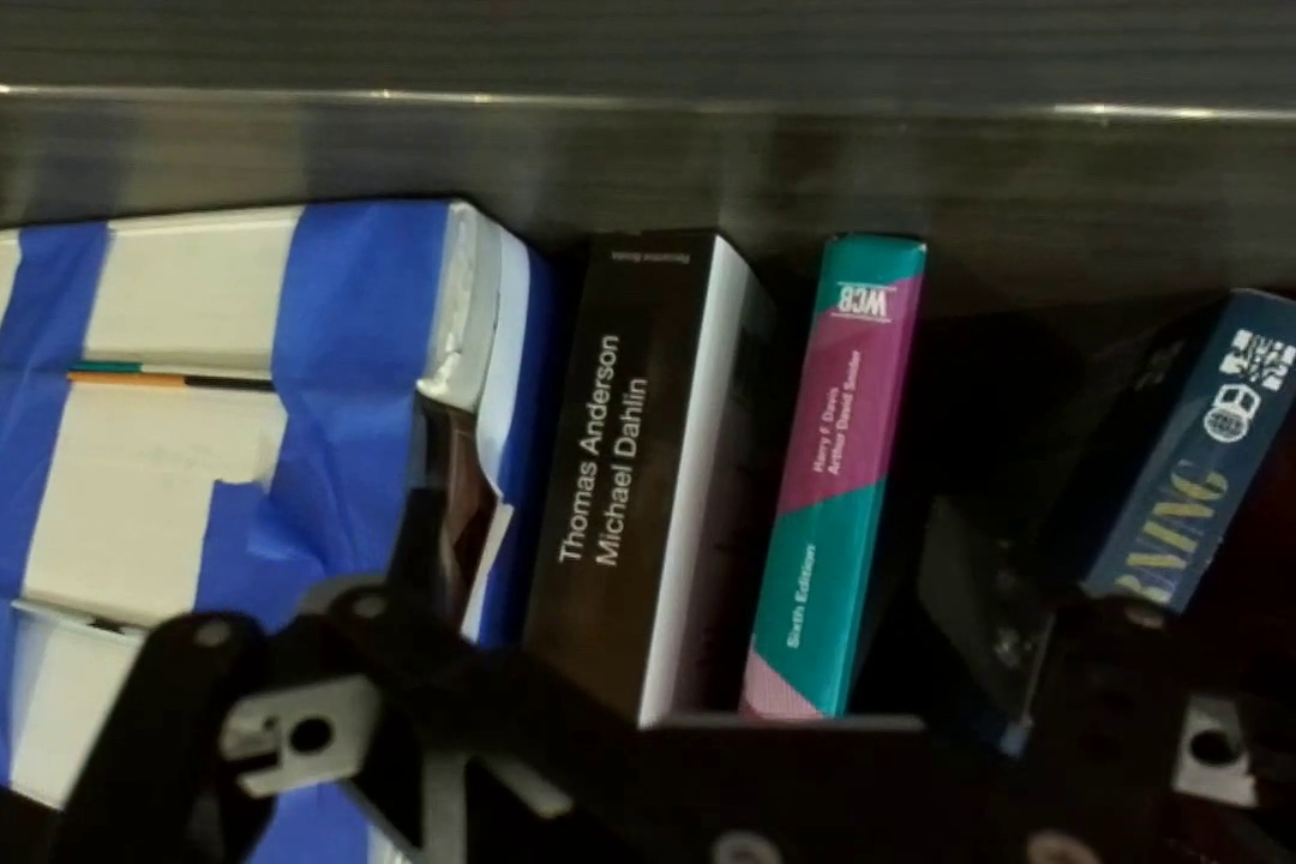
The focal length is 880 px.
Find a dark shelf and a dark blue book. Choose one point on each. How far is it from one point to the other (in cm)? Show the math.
Dark shelf: at (528, 150), depth: about 19.5 cm
Dark blue book: at (1200, 457), depth: about 21.0 cm
Offset in the image plane: about 17.4 cm
Depth offset = 21.0 - 19.5 = 1.5 cm
Total distance = sqrt(offset in the image plane^2 + depth offset^2) = sqrt(17.4^2 + 1.5^2) = 17.5 cm
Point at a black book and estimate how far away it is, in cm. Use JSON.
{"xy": [624, 469], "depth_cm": 22.7}
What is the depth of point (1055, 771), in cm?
7.9
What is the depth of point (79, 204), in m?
0.278
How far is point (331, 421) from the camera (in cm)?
22.5
